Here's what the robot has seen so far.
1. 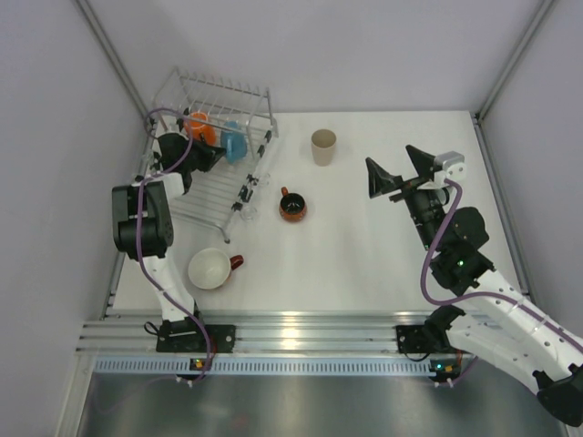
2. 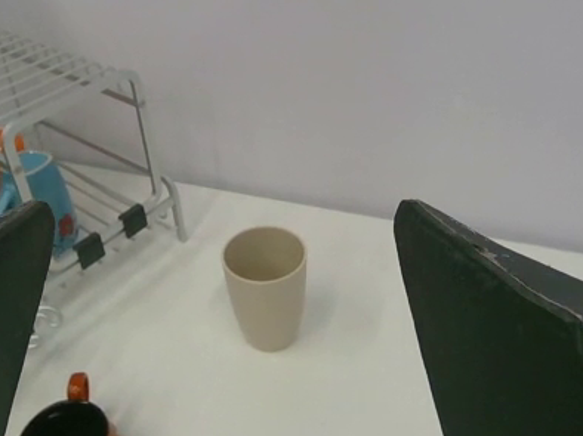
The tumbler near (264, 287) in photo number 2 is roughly 7.0 centimetres across.
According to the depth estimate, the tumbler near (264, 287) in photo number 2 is 50.3 centimetres from the camera.
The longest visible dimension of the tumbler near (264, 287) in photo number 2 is 11.9 centimetres.
